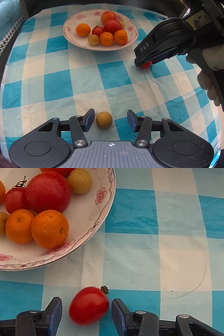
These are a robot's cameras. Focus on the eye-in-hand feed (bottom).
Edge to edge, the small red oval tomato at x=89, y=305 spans 2.9 centimetres.
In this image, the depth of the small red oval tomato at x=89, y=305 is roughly 13.6 centimetres.
